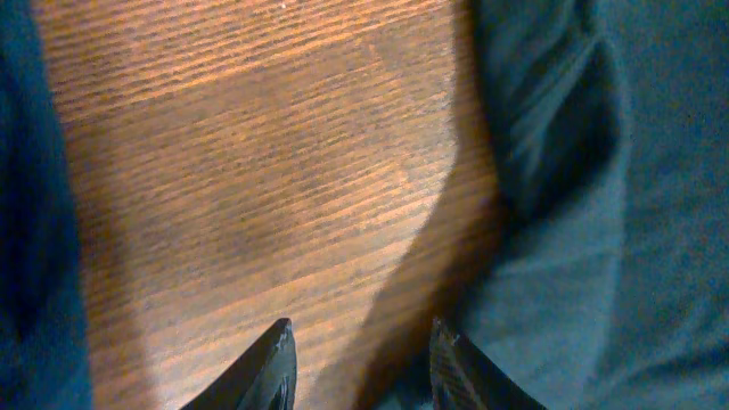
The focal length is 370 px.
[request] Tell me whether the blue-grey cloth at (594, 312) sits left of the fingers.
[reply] no
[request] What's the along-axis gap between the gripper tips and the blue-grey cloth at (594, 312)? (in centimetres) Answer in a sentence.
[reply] The fingertips would draw level with the blue-grey cloth at (594, 312) after a forward move of 2.9 centimetres.
